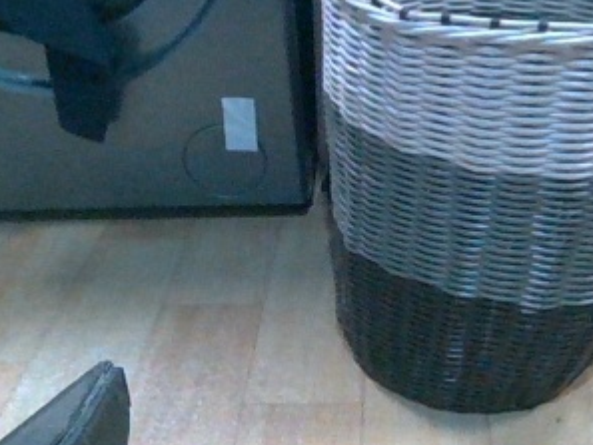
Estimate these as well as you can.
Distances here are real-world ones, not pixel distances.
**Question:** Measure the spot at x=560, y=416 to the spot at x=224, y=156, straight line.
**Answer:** About 47.9 centimeters

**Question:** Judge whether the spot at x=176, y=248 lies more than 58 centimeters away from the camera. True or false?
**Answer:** True

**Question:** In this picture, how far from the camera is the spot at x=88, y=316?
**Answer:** About 97.0 centimeters

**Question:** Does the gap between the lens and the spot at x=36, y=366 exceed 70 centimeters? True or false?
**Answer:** True

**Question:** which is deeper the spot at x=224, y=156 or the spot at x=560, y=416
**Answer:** The spot at x=224, y=156

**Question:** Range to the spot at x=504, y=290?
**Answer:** About 68.5 centimeters

